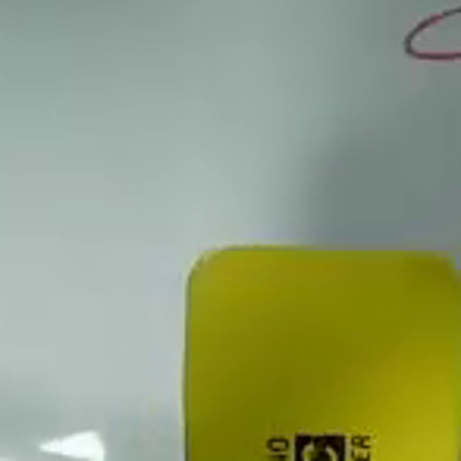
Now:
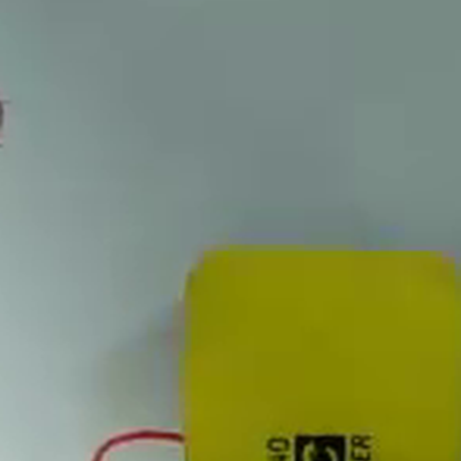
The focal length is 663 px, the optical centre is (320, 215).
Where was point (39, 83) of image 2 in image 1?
out of view
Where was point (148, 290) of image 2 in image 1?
out of view
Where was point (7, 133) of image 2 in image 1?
out of view
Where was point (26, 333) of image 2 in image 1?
out of view
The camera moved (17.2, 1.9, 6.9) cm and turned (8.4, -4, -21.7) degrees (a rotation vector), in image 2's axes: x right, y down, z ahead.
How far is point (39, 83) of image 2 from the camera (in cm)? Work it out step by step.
In image 1: out of view, so can't triangulate
Depth by eye: about 14.6 cm
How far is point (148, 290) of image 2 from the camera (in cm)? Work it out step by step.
In image 1: out of view, so can't triangulate
Depth by eye: about 14.0 cm
